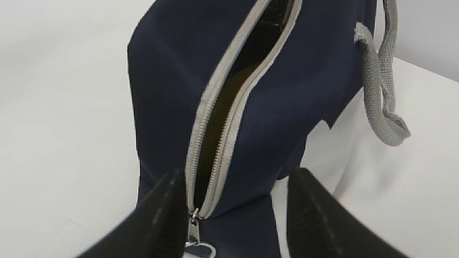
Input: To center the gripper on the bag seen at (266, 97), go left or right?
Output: Right
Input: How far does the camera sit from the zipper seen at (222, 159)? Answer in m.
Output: Roughly 0.205m
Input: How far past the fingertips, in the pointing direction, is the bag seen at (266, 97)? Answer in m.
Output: Roughly 0.089m
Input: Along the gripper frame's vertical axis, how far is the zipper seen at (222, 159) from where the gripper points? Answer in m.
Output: Down 0.034m
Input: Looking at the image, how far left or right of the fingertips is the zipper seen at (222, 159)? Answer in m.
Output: Left 0.007m
